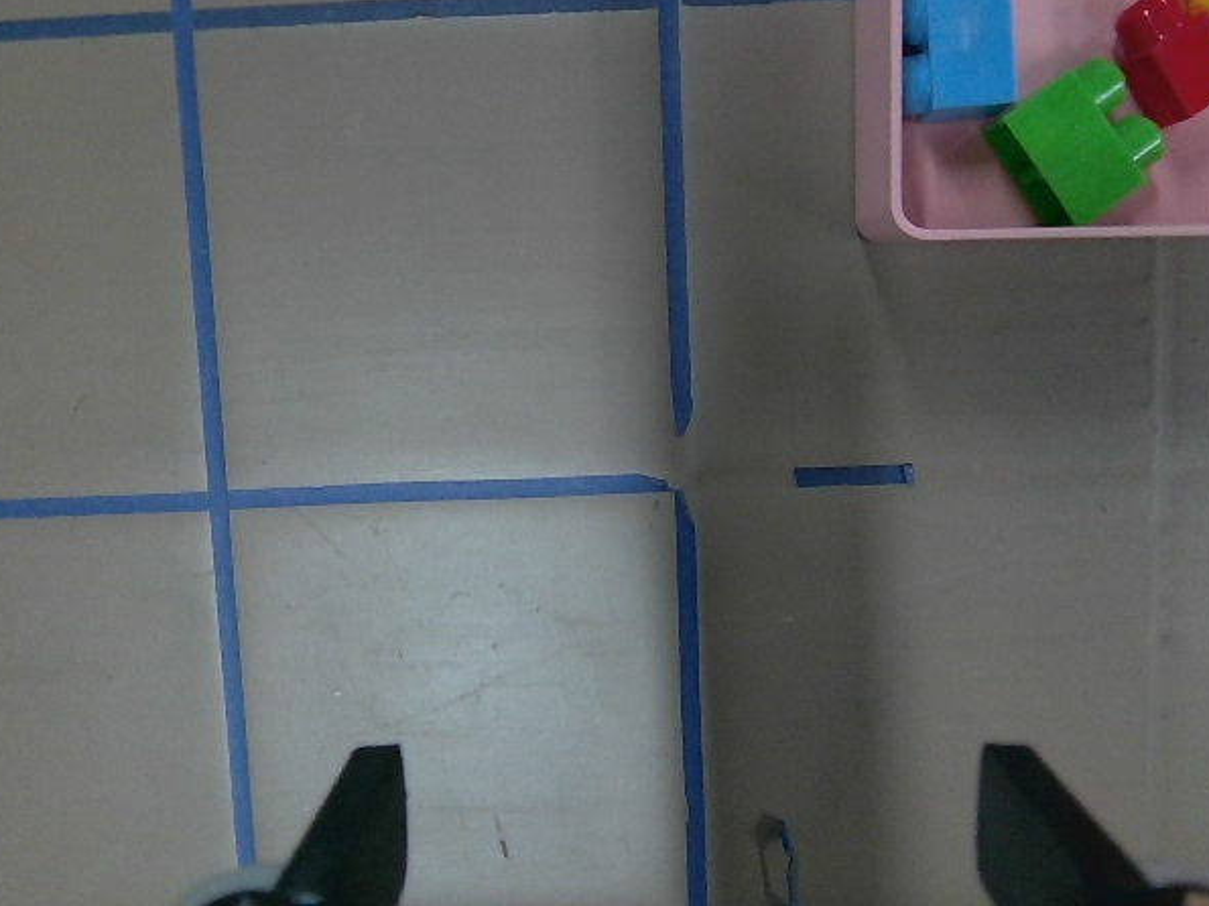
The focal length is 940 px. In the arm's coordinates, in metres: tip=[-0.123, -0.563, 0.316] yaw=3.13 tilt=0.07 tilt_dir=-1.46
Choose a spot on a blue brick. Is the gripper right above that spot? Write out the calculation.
Blue brick: at (960, 61)
Spot straight below the gripper: (660, 506)
Error right in the picture: about 0.139 m
Error up in the picture: about 0.205 m
Picture right, in the arm's axes = (cos(yaw), sin(yaw)) = (cos(3.13), sin(3.13)) = (-1.000, 0.012)
Picture up, in the arm's axes = (-sin(yaw), cos(yaw)) = (-0.012, -1.000)
Move = error right * picture right + error up * picture up = 0.139 * (-1.000, 0.012) + 0.205 * (-0.012, -1.000) = (-0.141, -0.203) m
Target = tip + move = (-0.123, -0.563) + (-0.141, -0.203) = (-0.264, -0.766) m
Length of the move = sqrt((-0.141)^2 + (-0.203)^2) = 0.247 m
Lined up (within 0.02 m)? 0.247 >= 0.02, so no
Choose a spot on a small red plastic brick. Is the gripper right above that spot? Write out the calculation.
Small red plastic brick: at (1177, 61)
Spot straight below the gripper: (660, 506)
Error right in the picture: about 0.237 m
Error up in the picture: about 0.203 m
Picture right, in the arm's axes = (cos(yaw), sin(yaw)) = (cos(3.13), sin(3.13)) = (-1.000, 0.012)
Picture up, in the arm's axes = (-sin(yaw), cos(yaw)) = (-0.012, -1.000)
Move = error right * picture right + error up * picture up = 0.237 * (-1.000, 0.012) + 0.203 * (-0.012, -1.000) = (-0.239, -0.200) m
Target = tip + move = (-0.123, -0.563) + (-0.239, -0.200) = (-0.362, -0.763) m
Length of the move = sqrt((-0.239)^2 + (-0.200)^2) = 0.312 m
Lined up (within 0.02 m)? 0.312 >= 0.02, so no
